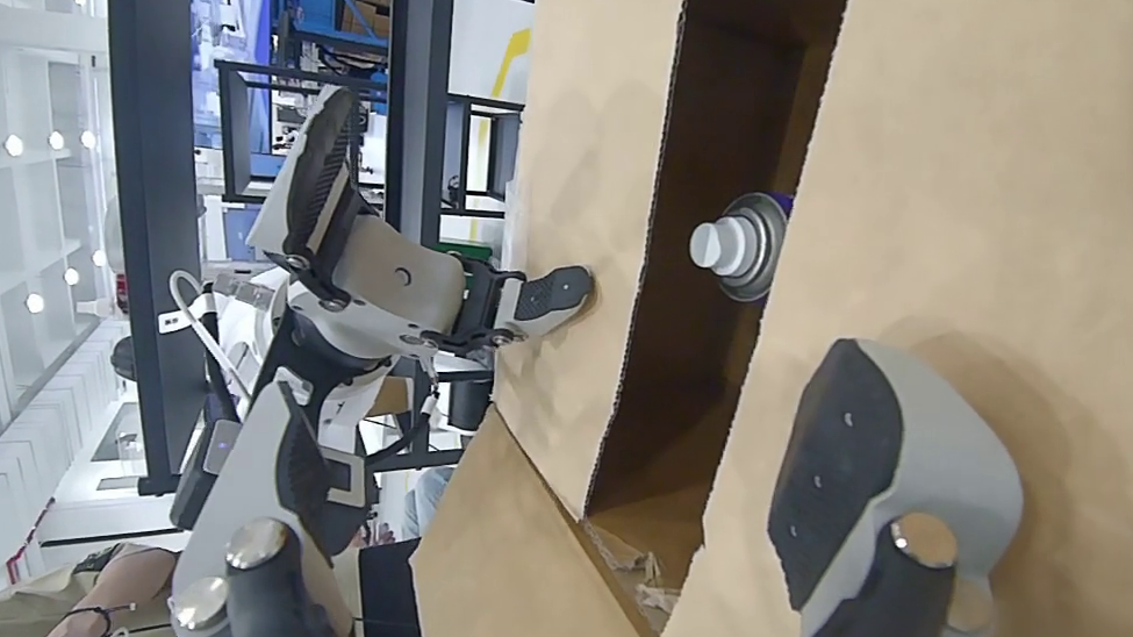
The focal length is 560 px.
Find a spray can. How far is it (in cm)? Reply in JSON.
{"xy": [737, 249], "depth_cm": 20.1}
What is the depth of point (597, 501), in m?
0.25
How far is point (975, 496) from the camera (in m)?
0.08
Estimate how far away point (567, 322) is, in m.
0.26
